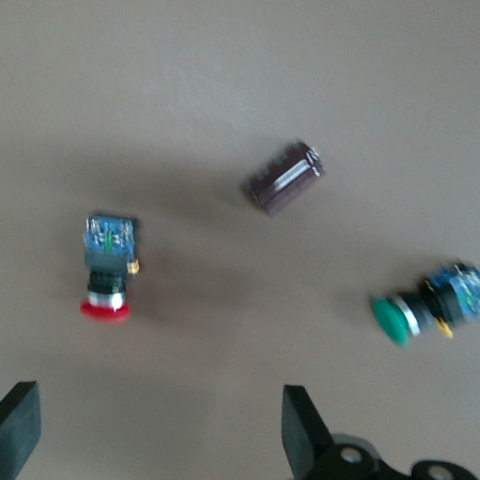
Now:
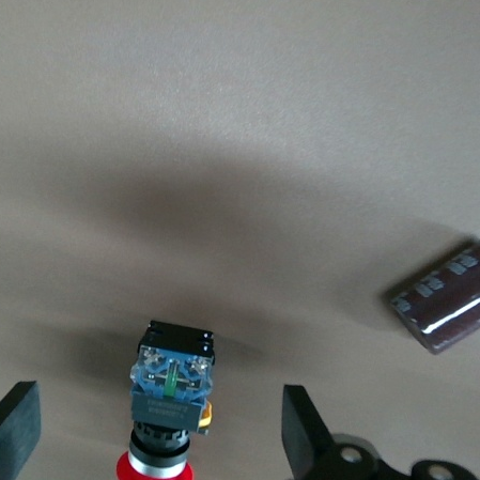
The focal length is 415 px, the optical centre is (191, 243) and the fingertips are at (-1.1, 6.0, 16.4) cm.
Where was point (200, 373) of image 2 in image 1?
[126, 236]
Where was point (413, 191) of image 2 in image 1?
[254, 117]
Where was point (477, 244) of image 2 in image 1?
[291, 146]
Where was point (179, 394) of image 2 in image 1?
[114, 251]
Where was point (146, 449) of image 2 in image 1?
[98, 289]
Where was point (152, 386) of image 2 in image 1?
[96, 246]
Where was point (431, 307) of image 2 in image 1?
[263, 187]
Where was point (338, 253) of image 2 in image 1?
[213, 160]
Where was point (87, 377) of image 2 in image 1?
[58, 251]
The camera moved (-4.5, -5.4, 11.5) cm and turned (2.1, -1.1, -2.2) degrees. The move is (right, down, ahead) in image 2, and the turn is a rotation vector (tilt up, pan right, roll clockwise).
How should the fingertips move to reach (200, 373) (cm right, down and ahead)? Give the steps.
Match in image 1: (126, 236)
Lens distortion: small
Corrected for the turn = (126, 236) rotated by (-2.1, 1.1, 2.2) degrees = (134, 249)
Disparity in y = 249 - 373 = -124 px
Pixels from centre = 249 - 243 = 6 px
Depth = (focal length * move down - pixels from centre * move ahead) / disparity = (415 * (-5.4) - 6 * 11.5) / (-124) = (-2241 - 69) / (-124) = -2310 / (-124) = 18.6 cm
Right of the camera = (x - centre x) * depth / focal length = (200 - 191) * 18.6 / 415 = 0.4 cm
Down from the camera = (y - centre y) * depth / focal length = (373 - 243) * 18.6 / 415 = 5.8 cm
Offset = (right, down, depth) - fingertips = (0.4, 5.8, 18.6) - (-1.1, 6.0, 16.4) = (1.5, -0.2, 2.2) cm
If I closed now, would that point be between the fingertips? no
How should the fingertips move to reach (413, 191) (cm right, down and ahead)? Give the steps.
Match in image 1: (254, 117)
Lens distortion: small
Corrected for the turn = (254, 117) rotated by (-2.1, 1.1, 2.2) degrees = (266, 136)
Disparity in x = 266 - 413 = -147 px
Pixels from centre = 266 - 191 = 75 px
Depth = (focal length * move right - pixels from centre * move ahead) / disparity = (415 * (-4.5) - 75 * 11.5) / (-147) = (-1867.5 - 862.5) / (-147) = -2730 / (-147) = 18.6 cm
Right of the camera = (x - centre x) * depth / focal length = (413 - 191) * 18.6 / 415 = 9.9 cm
Down from the camera = (y - centre y) * depth / focal length = (191 - 243) * 18.6 / 415 = -2.3 cm
Offset = (right, down, depth) - fingertips = (9.9, -2.3, 18.6) - (-1.1, 6.0, 16.4) = (11.0, -8.3, 2.2) cm
If I closed now, would that point be between the fingertips? no
